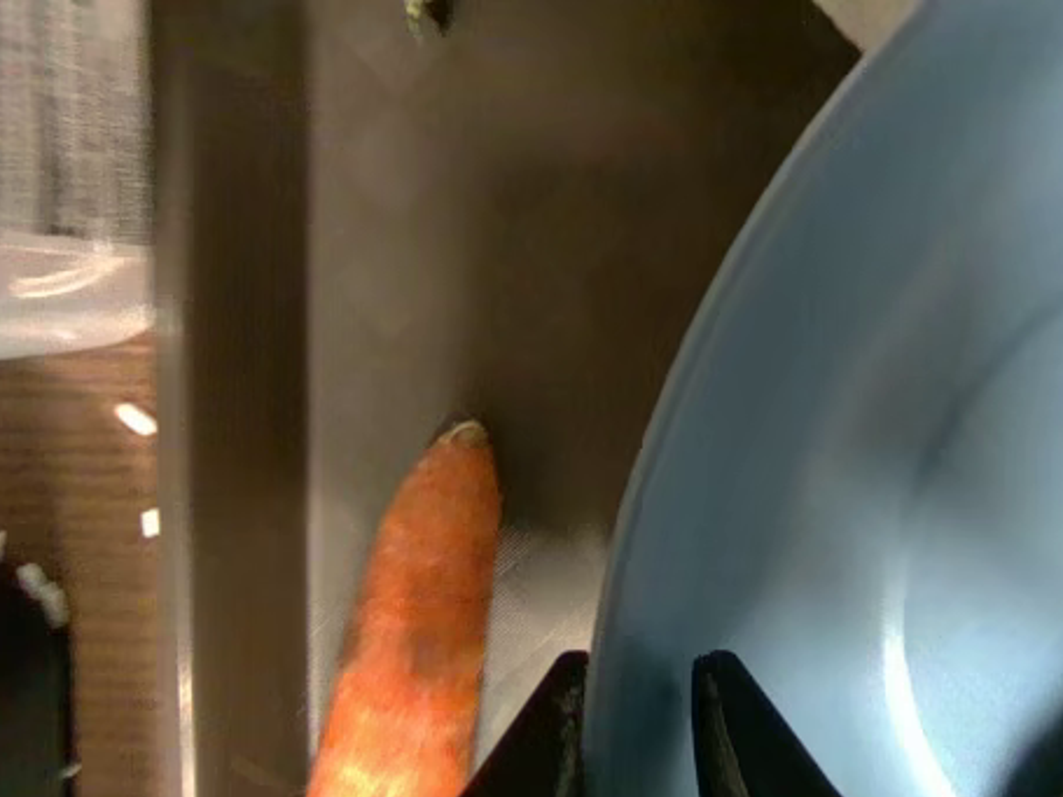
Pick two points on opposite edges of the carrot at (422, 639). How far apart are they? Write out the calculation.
Actual size ≈ 1.8 cm
Edge pixels: (350, 621), (482, 655)
Apparent size = √((482 − 350)² + (655 − 621)²) = 136 px
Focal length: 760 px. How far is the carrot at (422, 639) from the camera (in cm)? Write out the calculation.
Depth = focal length × actual size ÷ apparent size = 760 × 1.8 ÷ 136 = 10.1 cm
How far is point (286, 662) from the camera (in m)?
0.12
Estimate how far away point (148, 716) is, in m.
0.12
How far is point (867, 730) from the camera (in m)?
0.11
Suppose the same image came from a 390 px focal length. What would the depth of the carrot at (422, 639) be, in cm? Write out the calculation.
Depth = focal length × actual size ÷ apparent size = 390 × 1.8 ÷ 136 = 5.2 cm
